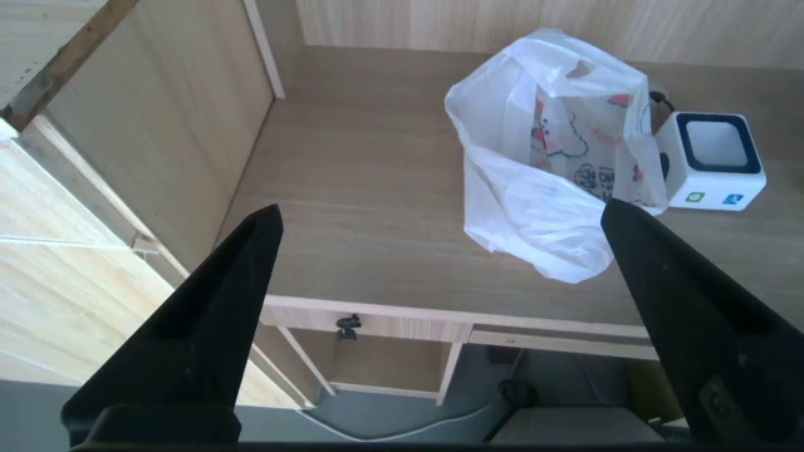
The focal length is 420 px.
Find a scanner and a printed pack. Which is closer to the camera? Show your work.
Scanner: pixel (714, 158), depth ≈ 48.5 cm
Printed pack: pixel (572, 132), depth ≈ 57.9 cm
Comparison: 48.5 < 57.9
Closer to the camera: scanner
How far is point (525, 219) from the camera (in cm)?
42.6
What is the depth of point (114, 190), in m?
0.325
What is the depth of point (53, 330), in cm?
59.7
